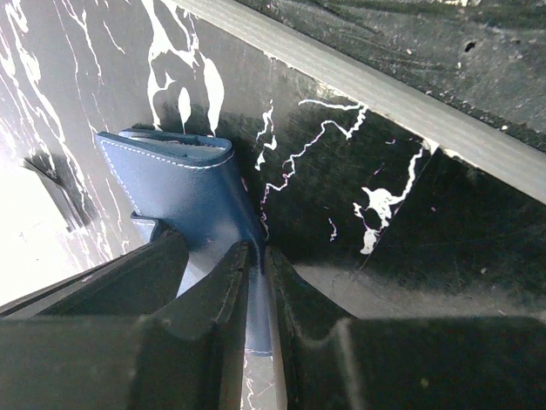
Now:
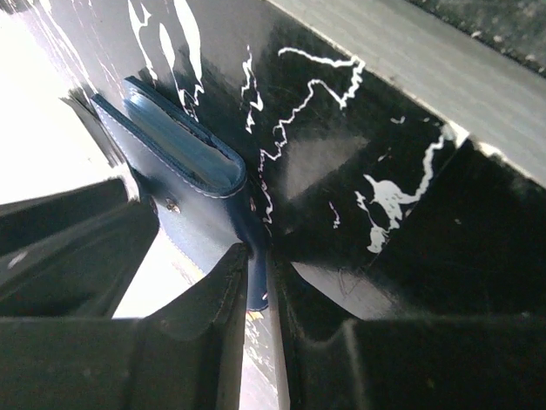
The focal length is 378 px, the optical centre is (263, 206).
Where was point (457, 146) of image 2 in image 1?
[431, 153]
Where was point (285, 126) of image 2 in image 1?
[295, 159]
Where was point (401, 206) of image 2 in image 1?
[391, 206]
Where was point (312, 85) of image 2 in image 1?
[324, 125]
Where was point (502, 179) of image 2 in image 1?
[461, 171]
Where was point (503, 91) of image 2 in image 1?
[453, 121]
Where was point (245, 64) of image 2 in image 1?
[265, 114]
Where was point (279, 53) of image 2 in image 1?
[299, 104]
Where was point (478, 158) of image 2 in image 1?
[445, 159]
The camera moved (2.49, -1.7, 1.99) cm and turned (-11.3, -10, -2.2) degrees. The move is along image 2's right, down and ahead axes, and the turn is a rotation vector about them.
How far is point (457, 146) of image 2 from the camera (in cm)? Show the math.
Match in image 1: (431, 153)
Lens distortion: small
Corrected for the turn = (431, 153) rotated by (11.3, 10, 2.2) degrees = (533, 73)
Parallax in x = 533 - 457 = 76 px
Pixels from centre = 533 - 263 = 270 px
Depth = (focal length × move right - pixels from centre × move ahead) / parallax = (378 × 2.49 - 270 × 1.99) / 76 = (941.22 - 537.3) / 76 = 403.92 / 76 = 5.3 cm
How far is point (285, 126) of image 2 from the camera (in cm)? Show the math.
Match in image 1: (295, 159)
Lens distortion: small
Corrected for the turn = (295, 159) rotated by (11.3, 10, 2.2) degrees = (370, 80)
Parallax in x = 370 - 285 = 85 px
Pixels from centre = 370 - 263 = 107 px
Depth = (focal length × move right - pixels from centre × move ahead) / parallax = (378 × 2.49 - 107 × 1.99) / 85 = (941.22 - 212.93) / 85 = 728.29 / 85 = 8.6 cm
